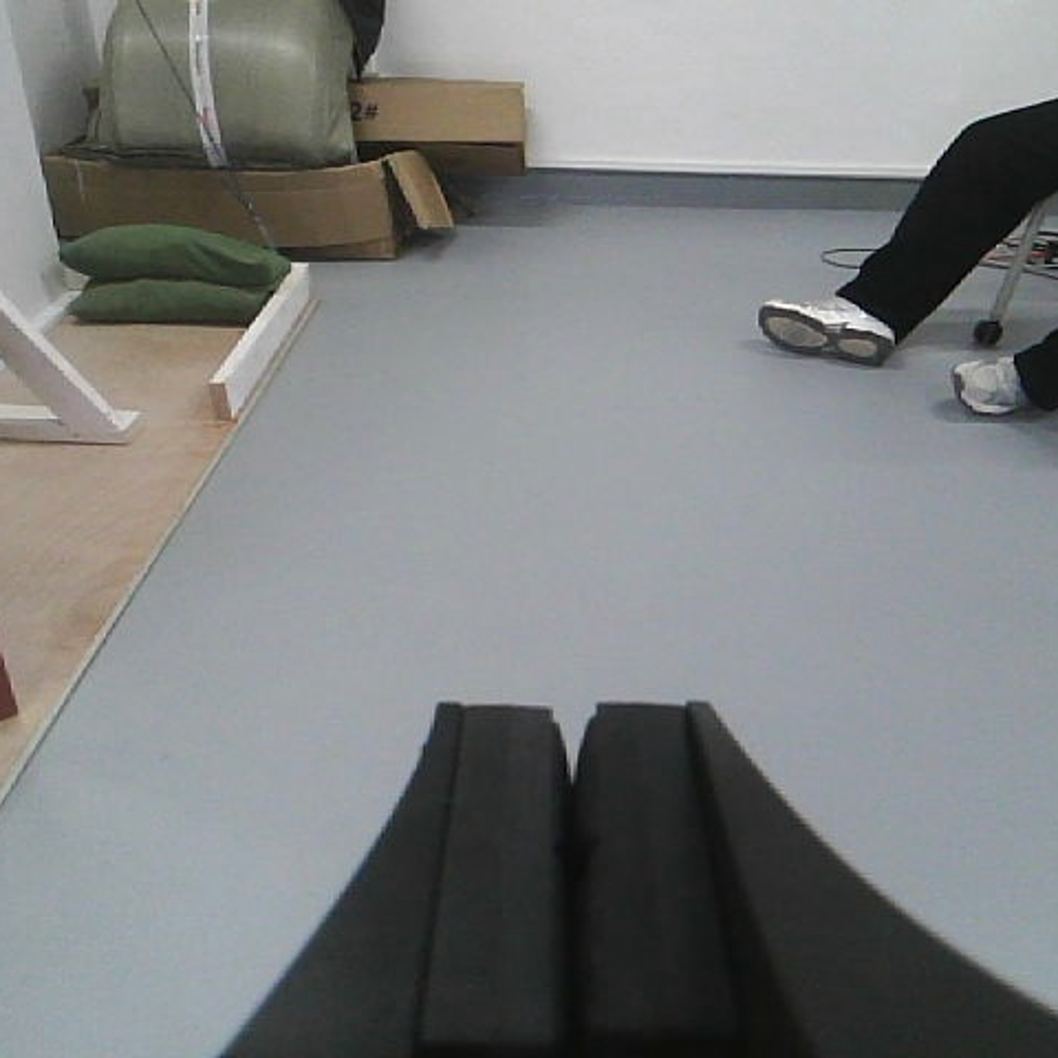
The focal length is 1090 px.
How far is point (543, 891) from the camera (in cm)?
10.4
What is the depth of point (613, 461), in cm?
201.3
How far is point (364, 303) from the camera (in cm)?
265.5
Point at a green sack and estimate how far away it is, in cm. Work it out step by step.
Location: (128, 252)
Opposite edges: (62, 249), (285, 259)
Apparent size = √((285 − 62)² + (259 − 249)²) = 223 px
True size ≈ 47.5 cm
Distance from the camera = focal length × true size ÷ apparent size = 1090 × 47.5 ÷ 223 = 232.2 cm
